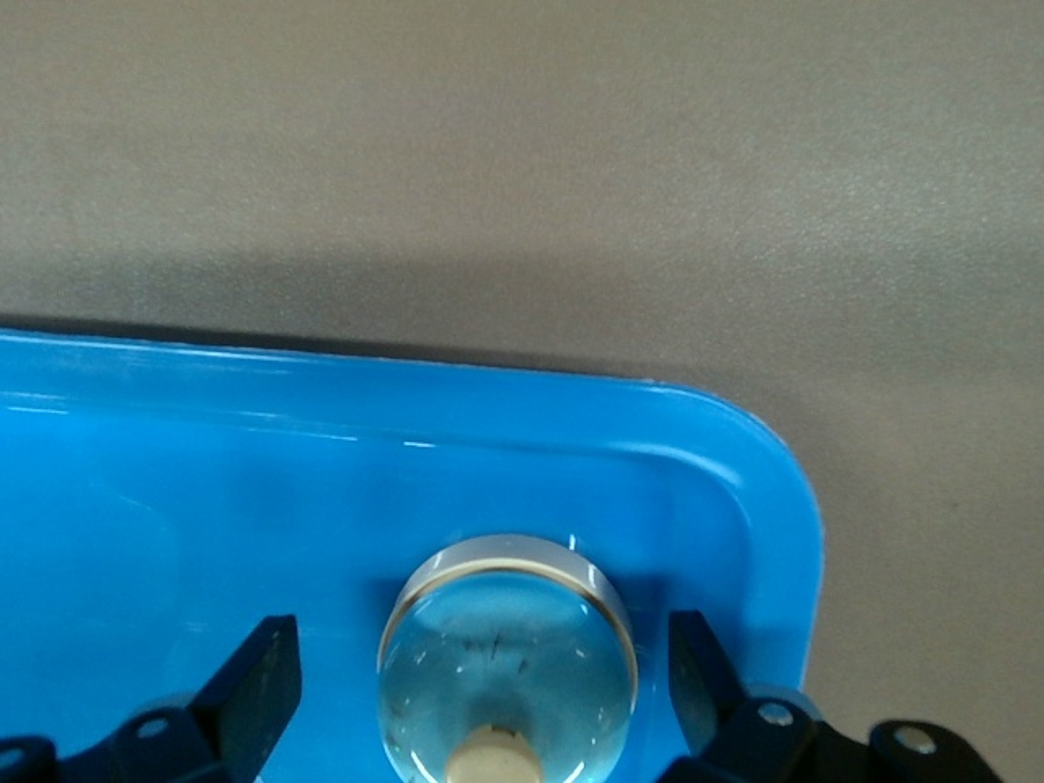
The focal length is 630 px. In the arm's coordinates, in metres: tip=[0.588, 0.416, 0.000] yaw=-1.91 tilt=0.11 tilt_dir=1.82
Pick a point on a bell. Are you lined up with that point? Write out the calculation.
Bell: pixel (504, 661)
Going straight down, the gripper lands at: (484, 623)
Offset right in the image ≈ 0.010 m
Offset up in the image ≈ 0.011 m (as if seen from straight overhead; perspective puts the point's pixel below the landing spot)
Image right, in the arm's axes = (cos(yaw), sin(yaw)) = (cos(-1.91), sin(-1.91)) = (-0.333, -0.943)
Image up, in the arm's axes = (-sin(yaw), cos(yaw)) = (0.943, -0.333)
Move = offset right * image right + offset up * image up = 0.010 * (-0.333, -0.943) + 0.011 * (0.943, -0.333) = (0.007, -0.013) m
Goal = tip + move = (0.588, 0.416) + (0.007, -0.013) = (0.595, 0.403) m
Distance to move = sqrt(0.007^2 + (-0.013)^2) = 0.015 m
Lined up (within 0.02 m)? 0.015 < 0.02, so yes
